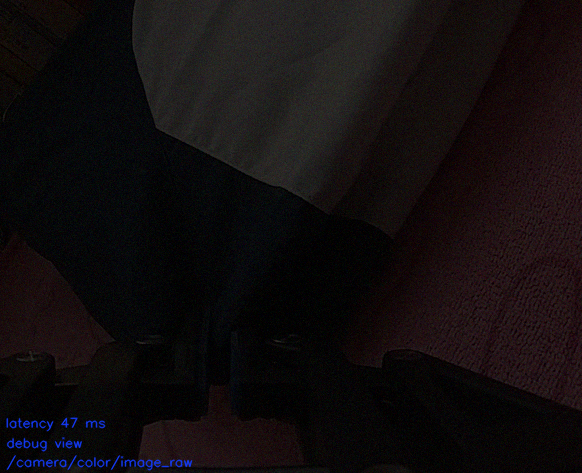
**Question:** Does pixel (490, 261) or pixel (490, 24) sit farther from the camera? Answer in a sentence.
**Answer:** Of pixel (490, 261) and pixel (490, 24), the one with the larger depth is pixel (490, 24).

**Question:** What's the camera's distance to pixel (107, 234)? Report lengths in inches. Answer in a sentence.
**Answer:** The image puts pixel (107, 234) at a depth of 7.1 in.

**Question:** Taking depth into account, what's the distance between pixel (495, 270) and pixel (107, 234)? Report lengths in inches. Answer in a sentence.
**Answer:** The Euclidean distance from pixel (495, 270) to pixel (107, 234) measures 4.9 in.

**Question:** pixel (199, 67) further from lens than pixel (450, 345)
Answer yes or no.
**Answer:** yes

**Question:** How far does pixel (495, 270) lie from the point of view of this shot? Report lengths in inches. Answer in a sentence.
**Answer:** The distance from the camera to pixel (495, 270) comes out to 5.0 in.

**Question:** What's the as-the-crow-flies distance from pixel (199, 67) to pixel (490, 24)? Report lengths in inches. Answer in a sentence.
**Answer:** A straight line from pixel (199, 67) to pixel (490, 24) would be 4.1 in long.

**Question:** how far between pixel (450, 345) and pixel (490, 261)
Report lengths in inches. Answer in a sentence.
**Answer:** Pixel (450, 345) and pixel (490, 261) sit about 0.9 in from each other.

